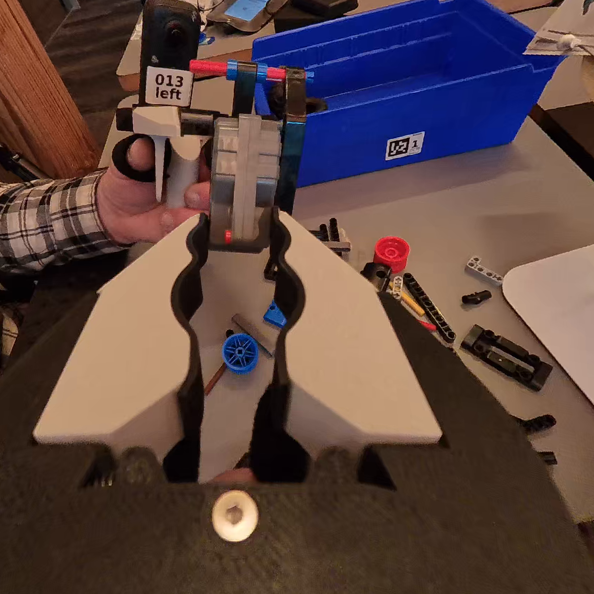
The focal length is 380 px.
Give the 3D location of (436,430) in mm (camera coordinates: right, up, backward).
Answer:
(22, -21, -71)

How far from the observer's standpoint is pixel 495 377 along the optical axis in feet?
1.067

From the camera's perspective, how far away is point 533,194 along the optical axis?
16.63 inches

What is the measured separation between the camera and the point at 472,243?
15.53 inches

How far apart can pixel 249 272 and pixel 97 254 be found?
0.166 meters

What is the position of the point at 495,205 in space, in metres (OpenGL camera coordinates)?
(0.199, 0.098, -0.419)

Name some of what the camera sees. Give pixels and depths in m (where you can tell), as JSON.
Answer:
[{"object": "part-built lego assembly", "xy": [245, 171], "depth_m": 0.134}, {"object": "red hub", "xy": [391, 252], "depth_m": 0.381}, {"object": "red axle", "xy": [208, 67], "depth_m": 0.170}, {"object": "blue bin", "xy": [400, 92]}, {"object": "blue hub", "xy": [239, 352], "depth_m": 0.330}]

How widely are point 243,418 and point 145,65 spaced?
296 mm

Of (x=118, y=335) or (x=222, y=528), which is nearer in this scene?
(x=222, y=528)

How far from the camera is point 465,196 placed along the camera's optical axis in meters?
0.429

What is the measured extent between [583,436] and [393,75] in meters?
0.491

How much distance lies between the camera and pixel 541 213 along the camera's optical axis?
0.408m

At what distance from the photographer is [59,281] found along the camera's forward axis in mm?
382

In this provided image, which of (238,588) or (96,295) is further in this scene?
(96,295)

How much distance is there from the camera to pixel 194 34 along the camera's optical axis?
273mm

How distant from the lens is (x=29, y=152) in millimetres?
593

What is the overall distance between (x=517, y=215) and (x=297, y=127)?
0.341m
